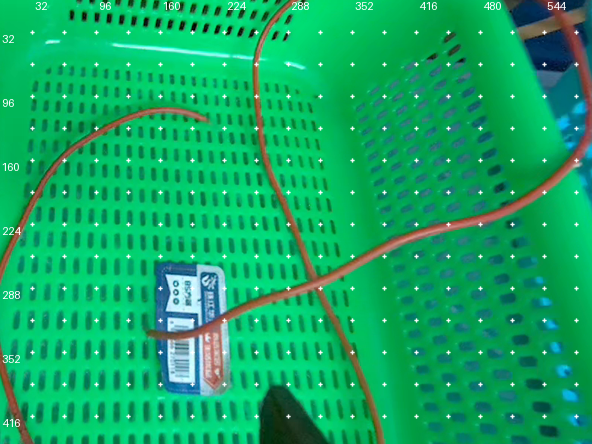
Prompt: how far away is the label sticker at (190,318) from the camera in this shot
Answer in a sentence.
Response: From the look of it, the label sticker at (190,318) is 9.8 inches from the camera.

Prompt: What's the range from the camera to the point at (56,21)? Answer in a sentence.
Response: The image puts the point at (56,21) at a depth of 9.8 inches.

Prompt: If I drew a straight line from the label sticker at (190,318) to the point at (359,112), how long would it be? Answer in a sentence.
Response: The straight-line distance between the label sticker at (190,318) and the point at (359,112) is 5.8 inches.

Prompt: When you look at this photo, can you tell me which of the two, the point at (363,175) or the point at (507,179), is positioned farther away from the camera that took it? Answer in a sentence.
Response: Of the point at (363,175) and the point at (507,179), the one farther from the camera is the point at (363,175).

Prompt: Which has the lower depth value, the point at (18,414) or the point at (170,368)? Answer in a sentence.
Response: Out of the point at (18,414) and the point at (170,368), closest to the camera is the point at (18,414).

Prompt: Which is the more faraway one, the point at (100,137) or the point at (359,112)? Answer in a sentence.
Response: As for the point at (100,137) and the point at (359,112), the farther away is the point at (359,112).

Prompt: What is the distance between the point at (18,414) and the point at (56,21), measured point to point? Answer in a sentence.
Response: The Euclidean distance from the point at (18,414) to the point at (56,21) measures 7.3 inches.

